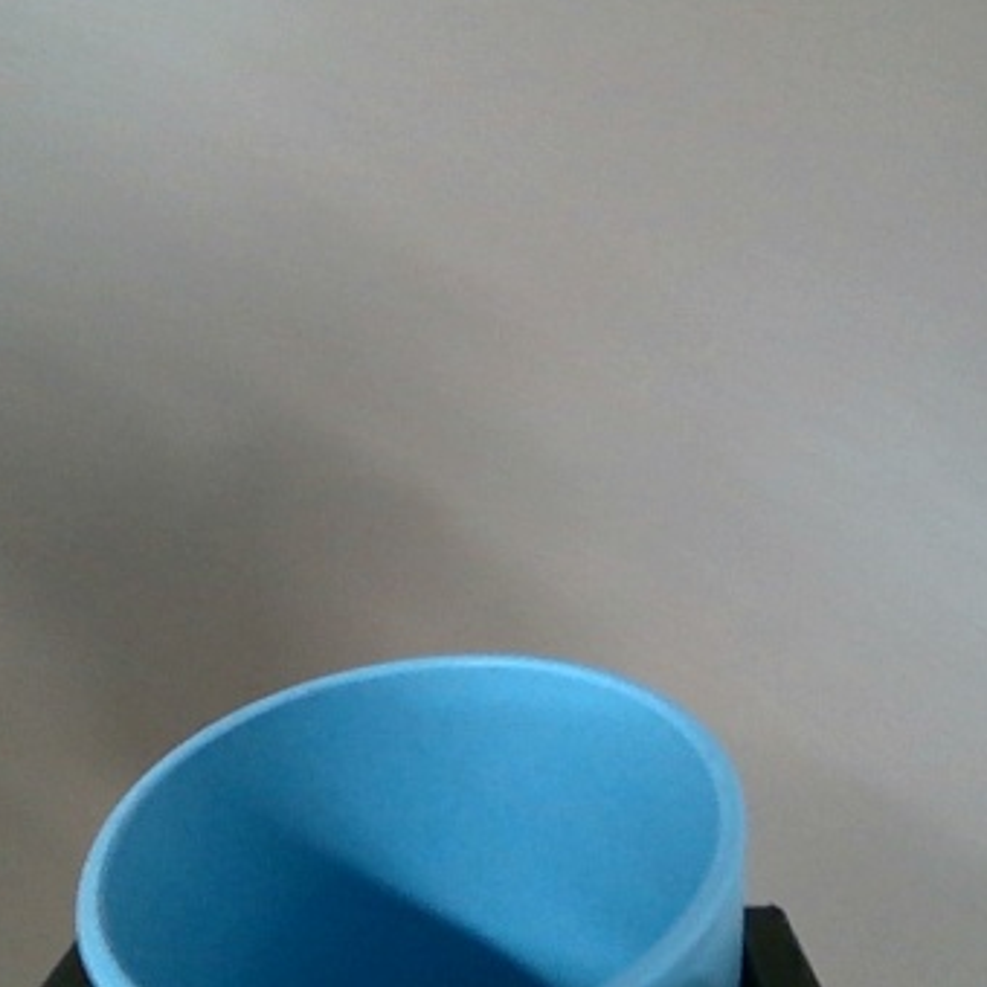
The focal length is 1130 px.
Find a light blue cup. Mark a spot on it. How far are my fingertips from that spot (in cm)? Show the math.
Where the fingertips would meet: pixel (444, 938), depth ≈ 16.4 cm
Light blue cup: pixel (410, 924), depth ≈ 17.5 cm
Ahead = object depth - fingertip depth = 17.5 - 16.4 = 1.1 cm
Right of the fingertips ≈ -0.6 cm
Down from the fingertips ≈ 0.2 cm
Distance = √(ahead² + right² + down²) = √(1.1² + (-0.6)² + 0.2²) = 1.3 cm
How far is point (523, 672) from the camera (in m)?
0.162
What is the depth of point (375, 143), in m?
0.298
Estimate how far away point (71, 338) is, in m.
0.311
